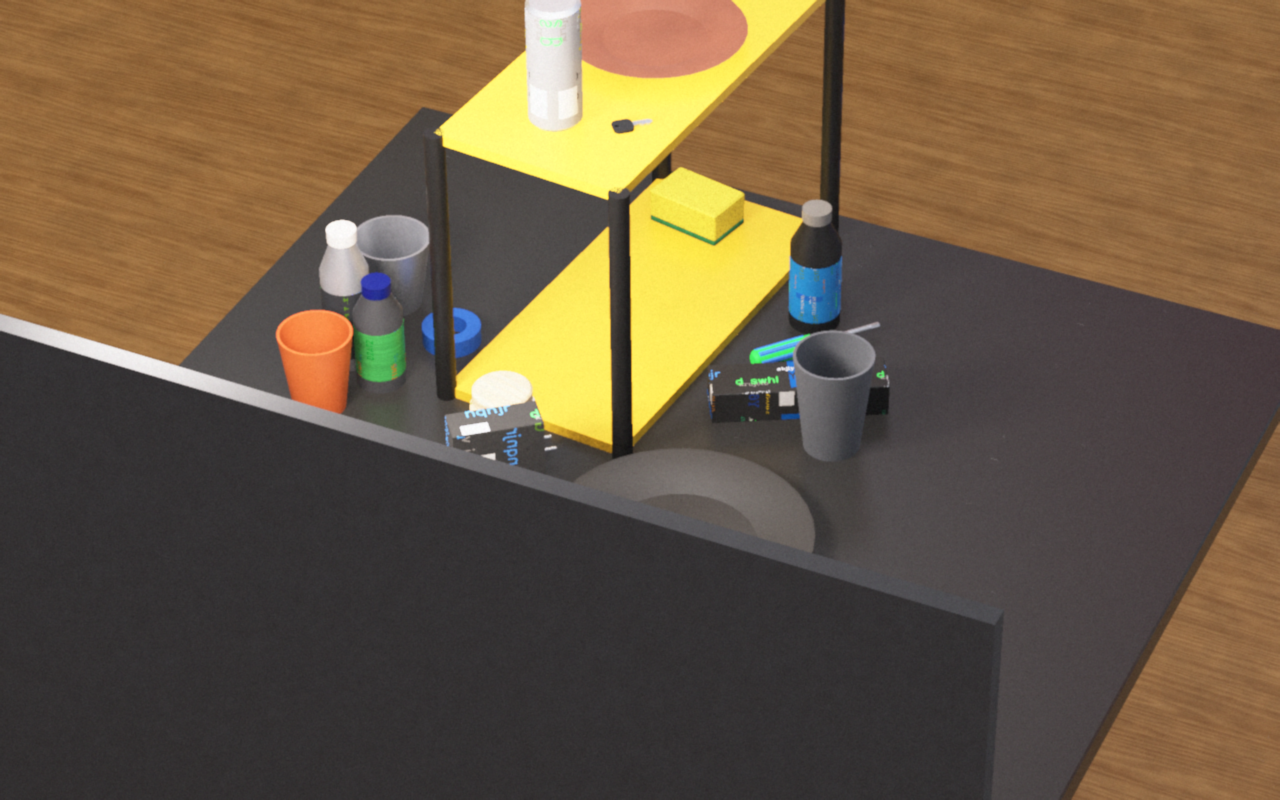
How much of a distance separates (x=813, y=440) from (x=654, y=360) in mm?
217

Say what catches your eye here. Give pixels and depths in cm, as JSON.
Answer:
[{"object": "bottle", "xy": [815, 271], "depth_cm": 383.2}, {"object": "cup", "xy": [317, 358], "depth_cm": 371.3}]

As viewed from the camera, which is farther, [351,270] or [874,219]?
[874,219]

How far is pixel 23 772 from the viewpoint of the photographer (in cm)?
357.1

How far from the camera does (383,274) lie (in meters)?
3.764

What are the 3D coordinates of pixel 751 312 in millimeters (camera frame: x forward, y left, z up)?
(3900, -116, 91)

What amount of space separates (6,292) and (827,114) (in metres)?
1.738

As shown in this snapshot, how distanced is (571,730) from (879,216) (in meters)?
2.302

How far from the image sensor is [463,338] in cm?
385.0

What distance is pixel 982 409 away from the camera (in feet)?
12.403

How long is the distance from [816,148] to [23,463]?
240.2 centimetres

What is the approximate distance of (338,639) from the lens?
3262 mm

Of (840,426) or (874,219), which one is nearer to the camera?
(840,426)

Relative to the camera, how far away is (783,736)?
3086mm

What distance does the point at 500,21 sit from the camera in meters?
5.822

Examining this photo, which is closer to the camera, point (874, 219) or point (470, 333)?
point (470, 333)

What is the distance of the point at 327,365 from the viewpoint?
3724mm

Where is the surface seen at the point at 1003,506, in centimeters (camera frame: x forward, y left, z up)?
(365.8, -35.4, -10.4)
